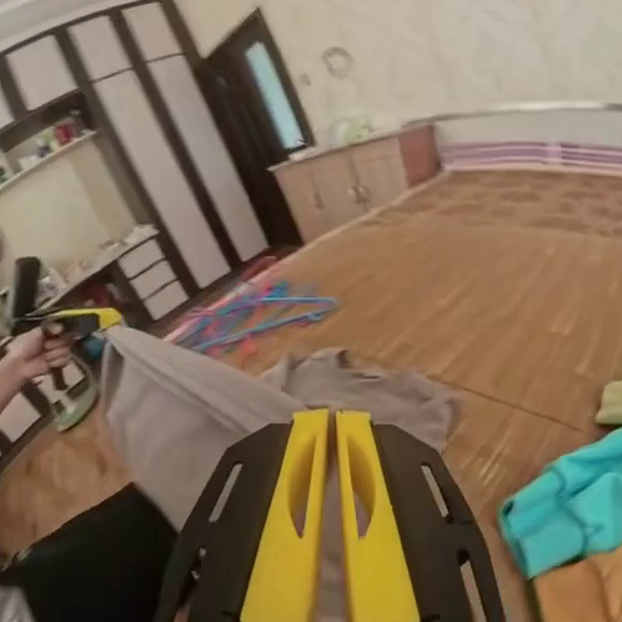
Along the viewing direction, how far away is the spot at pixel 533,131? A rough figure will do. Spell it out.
Sixty-two inches
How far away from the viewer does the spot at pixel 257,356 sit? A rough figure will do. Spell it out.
Thirty-one inches
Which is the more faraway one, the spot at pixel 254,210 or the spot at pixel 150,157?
The spot at pixel 254,210
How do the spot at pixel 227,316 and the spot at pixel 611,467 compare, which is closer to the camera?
The spot at pixel 611,467
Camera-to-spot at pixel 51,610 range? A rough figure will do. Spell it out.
Ten inches
